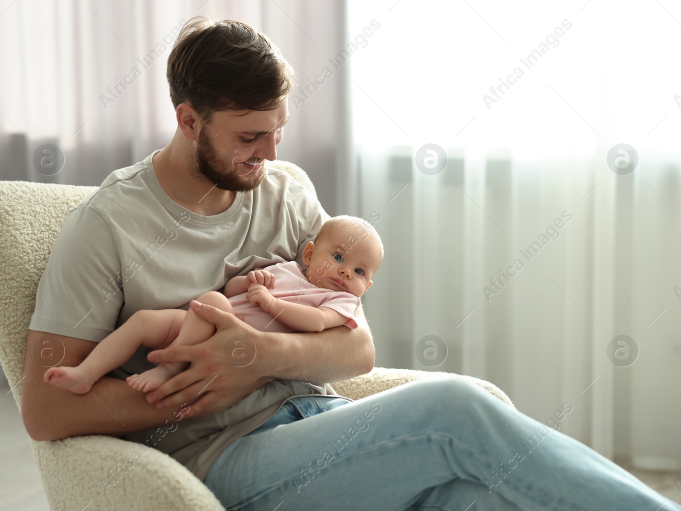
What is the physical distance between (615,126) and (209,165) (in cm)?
137

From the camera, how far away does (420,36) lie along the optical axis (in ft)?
6.91

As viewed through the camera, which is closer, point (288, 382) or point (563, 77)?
point (288, 382)

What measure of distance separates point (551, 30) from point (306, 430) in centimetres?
156

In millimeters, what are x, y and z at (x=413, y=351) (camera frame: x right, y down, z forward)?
(270, 352, 2248)

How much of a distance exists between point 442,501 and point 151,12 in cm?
220

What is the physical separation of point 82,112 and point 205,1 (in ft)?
2.41

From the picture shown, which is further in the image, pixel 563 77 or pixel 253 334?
pixel 563 77

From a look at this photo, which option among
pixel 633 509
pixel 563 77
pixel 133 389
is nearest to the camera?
pixel 633 509

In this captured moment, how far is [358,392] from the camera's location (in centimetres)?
138

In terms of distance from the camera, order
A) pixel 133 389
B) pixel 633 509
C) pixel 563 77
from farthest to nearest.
pixel 563 77
pixel 133 389
pixel 633 509

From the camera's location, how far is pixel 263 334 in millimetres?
1087

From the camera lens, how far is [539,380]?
2109 millimetres

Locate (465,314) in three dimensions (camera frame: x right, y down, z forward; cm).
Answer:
(44, 21, 216)

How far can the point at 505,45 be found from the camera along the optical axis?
2.01 metres

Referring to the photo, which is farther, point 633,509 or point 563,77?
point 563,77

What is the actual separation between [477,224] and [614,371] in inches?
26.0

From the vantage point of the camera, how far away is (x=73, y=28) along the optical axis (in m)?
2.56

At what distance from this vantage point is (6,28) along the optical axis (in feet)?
8.55

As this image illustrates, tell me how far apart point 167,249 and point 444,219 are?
1.24m

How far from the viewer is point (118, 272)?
1.08 m

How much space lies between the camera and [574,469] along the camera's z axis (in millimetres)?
912

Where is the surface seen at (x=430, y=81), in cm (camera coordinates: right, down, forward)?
(31, -60, 211)
